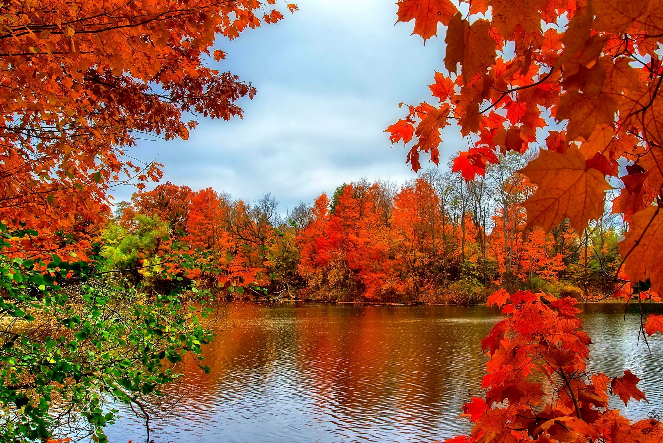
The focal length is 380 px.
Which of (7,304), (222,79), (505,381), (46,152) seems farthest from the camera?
(222,79)

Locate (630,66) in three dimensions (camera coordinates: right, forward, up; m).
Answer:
(0.43, 0.55, 0.22)

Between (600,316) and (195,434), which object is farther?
(600,316)

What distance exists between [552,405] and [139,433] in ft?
21.4

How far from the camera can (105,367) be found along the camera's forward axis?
2260 mm

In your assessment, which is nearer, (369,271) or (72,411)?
(72,411)

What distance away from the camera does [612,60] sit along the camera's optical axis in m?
0.56

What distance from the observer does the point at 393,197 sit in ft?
108

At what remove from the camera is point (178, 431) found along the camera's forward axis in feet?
19.9

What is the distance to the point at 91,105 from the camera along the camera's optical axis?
9.50ft

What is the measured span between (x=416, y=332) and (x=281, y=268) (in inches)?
587

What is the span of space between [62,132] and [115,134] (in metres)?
0.48

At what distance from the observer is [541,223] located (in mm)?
524

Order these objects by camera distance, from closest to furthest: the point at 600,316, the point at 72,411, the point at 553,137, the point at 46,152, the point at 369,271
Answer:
1. the point at 553,137
2. the point at 46,152
3. the point at 72,411
4. the point at 600,316
5. the point at 369,271

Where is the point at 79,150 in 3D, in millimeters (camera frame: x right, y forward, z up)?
(-1600, 2428, 450)

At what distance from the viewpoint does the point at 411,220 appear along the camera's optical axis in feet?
88.5

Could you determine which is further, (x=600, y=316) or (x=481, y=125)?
(x=600, y=316)

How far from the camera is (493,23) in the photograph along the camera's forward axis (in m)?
0.66

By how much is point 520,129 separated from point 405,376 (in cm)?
832

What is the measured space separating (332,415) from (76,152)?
5.99m

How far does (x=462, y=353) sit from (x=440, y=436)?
503cm

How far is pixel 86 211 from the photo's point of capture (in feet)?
9.54

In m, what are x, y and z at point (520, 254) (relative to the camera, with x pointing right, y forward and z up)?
(11.74, 23.80, -2.06)
